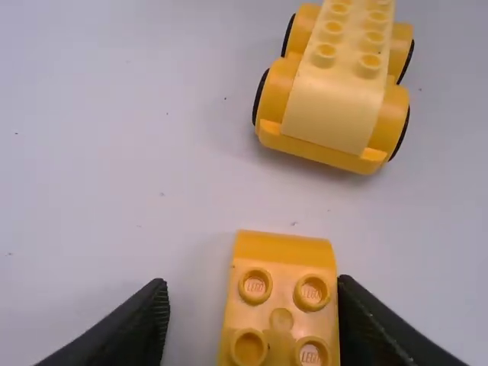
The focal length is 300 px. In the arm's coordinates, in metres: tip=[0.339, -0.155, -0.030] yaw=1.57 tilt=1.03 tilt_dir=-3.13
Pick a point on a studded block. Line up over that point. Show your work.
Studded block: pixel (282, 298)
Spot straight below the gripper: (252, 293)
Error right in the picture ≈ 0.009 m
Error up in the picture ≈ -0.004 m
Picture right, in the arm's axes = (cos(yaw), sin(yaw)) = (cos(1.57), sin(1.57)) = (0.001, 1.000)
Picture up, in the arm's axes = (-sin(yaw), cos(yaw)) = (-1.000, 0.001)
Move = error right × picture right + error up × picture up = 0.009 × (0.001, 1.000) + (-0.004) × (-1.000, 0.001) = (0.004, 0.009) m
Target = tip + move = (0.339, -0.155) + (0.004, 0.009) = (0.343, -0.146) m
Length of the move = √(0.004² + 0.009²) = 0.010 m
Lined up before the move (within 0.02 m)? 0.010 < 0.02, so yes
